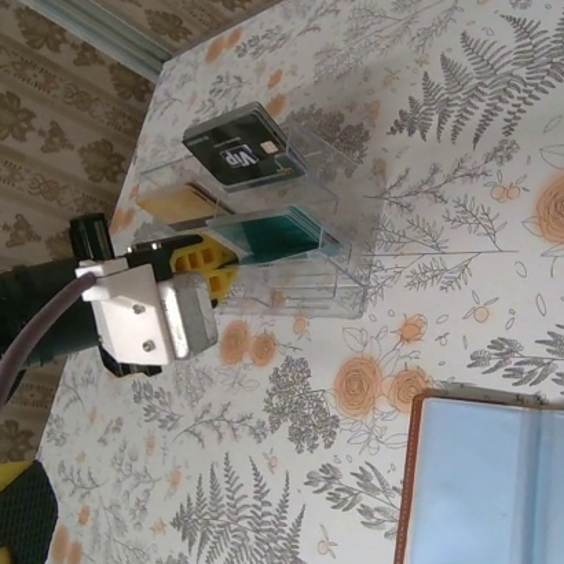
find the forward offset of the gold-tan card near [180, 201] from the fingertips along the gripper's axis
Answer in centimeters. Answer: 34.1 centimeters
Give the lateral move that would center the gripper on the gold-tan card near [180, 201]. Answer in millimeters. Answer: left: 102 millimeters
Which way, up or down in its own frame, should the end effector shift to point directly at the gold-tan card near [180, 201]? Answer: down
